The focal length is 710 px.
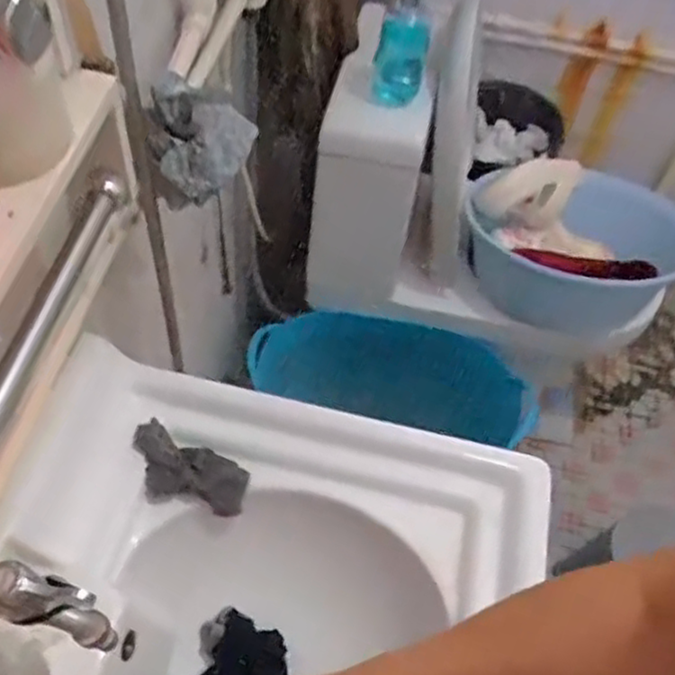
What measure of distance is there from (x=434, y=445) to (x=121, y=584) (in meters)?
0.317

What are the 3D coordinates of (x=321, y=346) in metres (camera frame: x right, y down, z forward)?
(-0.033, 0.022, 1.439)

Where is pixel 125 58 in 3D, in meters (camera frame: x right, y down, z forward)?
(-0.163, -0.210, 0.561)

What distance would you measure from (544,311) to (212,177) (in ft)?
2.812

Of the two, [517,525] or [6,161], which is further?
[517,525]

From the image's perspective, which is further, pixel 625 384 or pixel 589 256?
pixel 625 384

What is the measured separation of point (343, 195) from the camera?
1.190 meters

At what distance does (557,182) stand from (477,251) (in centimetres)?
20.0

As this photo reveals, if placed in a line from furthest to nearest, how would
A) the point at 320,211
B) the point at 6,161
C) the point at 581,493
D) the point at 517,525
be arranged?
1. the point at 581,493
2. the point at 320,211
3. the point at 517,525
4. the point at 6,161

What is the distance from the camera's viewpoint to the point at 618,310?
127.4 centimetres

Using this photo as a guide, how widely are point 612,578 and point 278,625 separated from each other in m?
0.453

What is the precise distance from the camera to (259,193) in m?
1.210

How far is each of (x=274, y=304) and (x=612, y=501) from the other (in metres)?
0.917

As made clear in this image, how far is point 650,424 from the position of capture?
5.693ft

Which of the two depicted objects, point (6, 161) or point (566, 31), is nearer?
point (6, 161)

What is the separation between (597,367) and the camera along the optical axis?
1735 mm

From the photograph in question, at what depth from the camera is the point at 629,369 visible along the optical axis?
1.793 meters

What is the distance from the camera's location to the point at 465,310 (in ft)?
4.444

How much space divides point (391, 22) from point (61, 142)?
75.1 cm

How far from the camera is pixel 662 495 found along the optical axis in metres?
1.713

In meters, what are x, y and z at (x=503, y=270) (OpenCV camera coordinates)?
(0.286, -0.111, 1.269)

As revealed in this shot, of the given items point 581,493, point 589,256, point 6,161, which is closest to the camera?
point 6,161

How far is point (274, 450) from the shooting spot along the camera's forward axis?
2.216 feet
